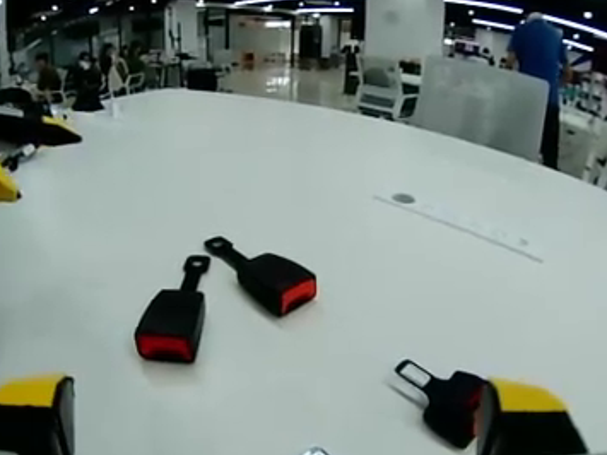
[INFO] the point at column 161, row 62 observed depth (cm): 543.4
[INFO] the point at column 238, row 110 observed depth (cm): 120.7
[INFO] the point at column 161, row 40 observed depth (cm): 601.9
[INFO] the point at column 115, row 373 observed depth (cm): 24.9
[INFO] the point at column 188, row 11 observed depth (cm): 589.2
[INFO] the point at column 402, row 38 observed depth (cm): 518.3
